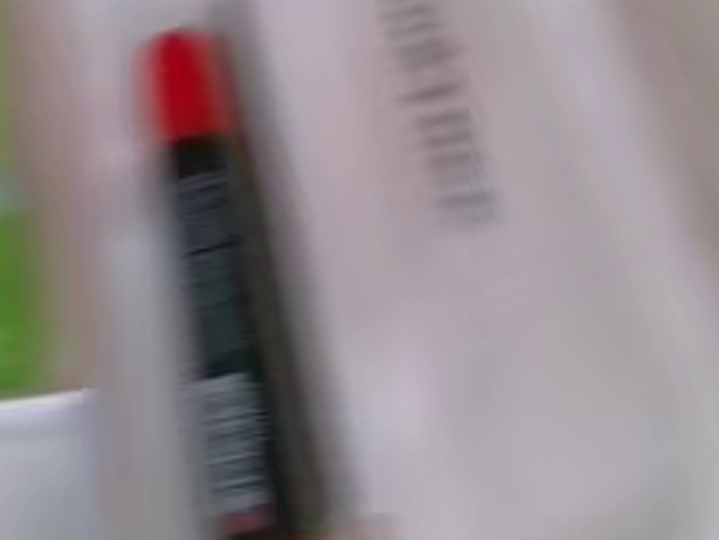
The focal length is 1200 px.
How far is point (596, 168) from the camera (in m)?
0.170
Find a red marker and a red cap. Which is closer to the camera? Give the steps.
Red marker: pixel (259, 474), depth ≈ 21.4 cm
Red cap: pixel (186, 80), depth ≈ 25.8 cm
Depths: 21.4 < 25.8
Closer to the camera: red marker
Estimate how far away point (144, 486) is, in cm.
22.4
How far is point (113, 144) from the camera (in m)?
0.264
